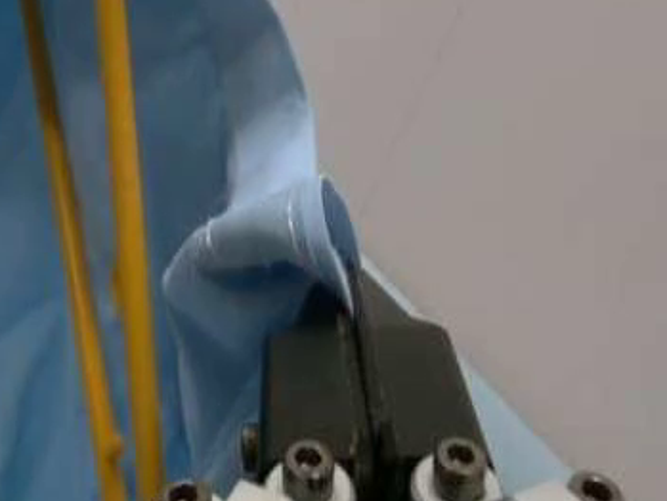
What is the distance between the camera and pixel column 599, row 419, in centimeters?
55.6
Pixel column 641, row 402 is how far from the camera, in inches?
21.4
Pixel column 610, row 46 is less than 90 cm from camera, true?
Yep
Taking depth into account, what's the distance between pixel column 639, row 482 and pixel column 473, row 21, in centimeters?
35.3
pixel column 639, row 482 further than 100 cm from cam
Nope
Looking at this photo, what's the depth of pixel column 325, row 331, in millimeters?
122
